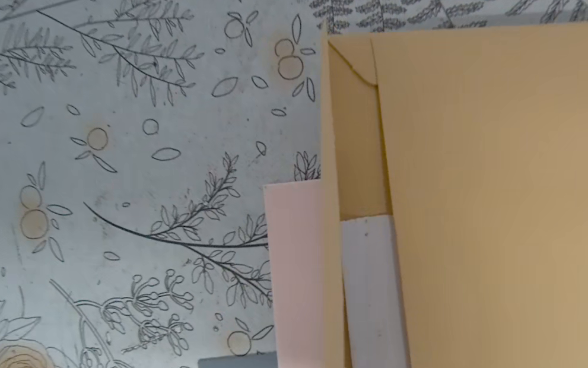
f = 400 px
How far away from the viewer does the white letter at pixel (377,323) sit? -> The depth is 0.120 m.
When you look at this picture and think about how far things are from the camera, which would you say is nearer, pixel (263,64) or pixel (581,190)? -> Pixel (581,190) is closest.
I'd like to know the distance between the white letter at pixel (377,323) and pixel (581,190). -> My estimate is 0.071 m.
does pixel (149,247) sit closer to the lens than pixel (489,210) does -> no
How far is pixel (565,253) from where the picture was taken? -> Roughly 0.108 m.
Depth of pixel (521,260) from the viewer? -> The depth is 0.110 m.
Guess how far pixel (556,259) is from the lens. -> Around 0.108 m.
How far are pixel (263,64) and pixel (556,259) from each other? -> That's roughly 0.111 m.
